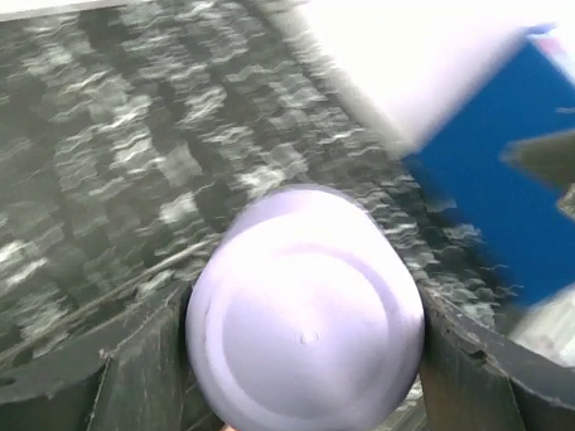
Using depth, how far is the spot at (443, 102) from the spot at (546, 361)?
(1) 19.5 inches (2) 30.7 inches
(2) 30.7 inches

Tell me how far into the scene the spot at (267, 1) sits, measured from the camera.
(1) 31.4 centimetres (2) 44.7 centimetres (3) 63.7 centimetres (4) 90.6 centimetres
(4) 90.6 centimetres

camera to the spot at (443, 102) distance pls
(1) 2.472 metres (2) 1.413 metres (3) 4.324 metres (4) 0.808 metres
(4) 0.808 metres

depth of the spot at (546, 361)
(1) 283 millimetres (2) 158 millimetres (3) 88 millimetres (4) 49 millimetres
(3) 88 millimetres

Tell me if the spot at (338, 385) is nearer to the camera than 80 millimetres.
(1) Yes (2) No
(2) No

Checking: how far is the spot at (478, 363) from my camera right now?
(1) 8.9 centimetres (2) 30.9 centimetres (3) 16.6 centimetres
(1) 8.9 centimetres

